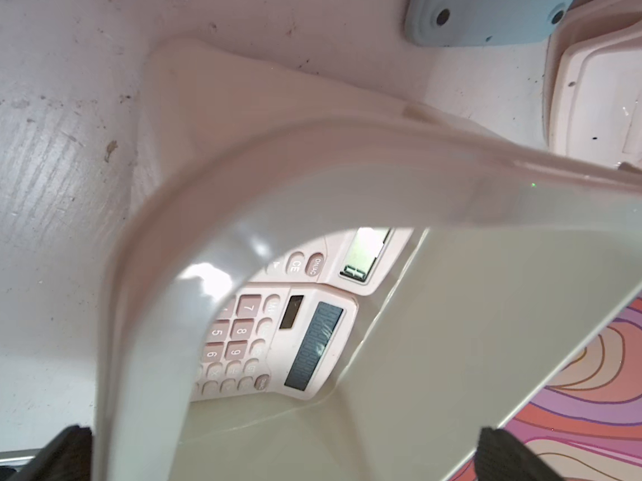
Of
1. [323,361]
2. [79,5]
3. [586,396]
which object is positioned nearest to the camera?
[79,5]

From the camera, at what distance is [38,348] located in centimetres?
21.8

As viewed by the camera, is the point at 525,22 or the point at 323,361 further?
the point at 323,361

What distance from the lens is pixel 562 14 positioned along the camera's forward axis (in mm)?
234

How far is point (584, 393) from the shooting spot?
2.356 feet

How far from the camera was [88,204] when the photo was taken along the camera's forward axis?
181mm

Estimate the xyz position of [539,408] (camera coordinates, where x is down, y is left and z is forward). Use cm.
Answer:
(31.0, -42.9, 75.8)

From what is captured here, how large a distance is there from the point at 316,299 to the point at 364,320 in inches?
2.20

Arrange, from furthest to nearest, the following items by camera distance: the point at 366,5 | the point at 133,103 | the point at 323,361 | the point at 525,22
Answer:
the point at 323,361 > the point at 525,22 > the point at 366,5 > the point at 133,103

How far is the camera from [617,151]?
0.939 feet

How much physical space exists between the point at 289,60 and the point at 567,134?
0.745 feet

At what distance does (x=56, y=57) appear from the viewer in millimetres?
141

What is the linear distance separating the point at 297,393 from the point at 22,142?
10.98 inches

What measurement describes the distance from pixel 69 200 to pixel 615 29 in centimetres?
32.6

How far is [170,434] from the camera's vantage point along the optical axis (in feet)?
0.218

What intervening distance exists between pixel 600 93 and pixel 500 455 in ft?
0.854

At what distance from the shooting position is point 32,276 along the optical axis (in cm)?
18.9

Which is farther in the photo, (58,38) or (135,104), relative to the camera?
(135,104)

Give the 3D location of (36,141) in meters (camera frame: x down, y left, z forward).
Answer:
(-0.039, 0.121, 0.154)

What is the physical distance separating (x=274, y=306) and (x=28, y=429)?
0.616 ft

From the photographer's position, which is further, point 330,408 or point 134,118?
point 330,408

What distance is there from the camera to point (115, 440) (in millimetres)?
60

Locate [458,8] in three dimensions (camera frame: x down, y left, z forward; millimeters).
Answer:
(-112, -71, 196)
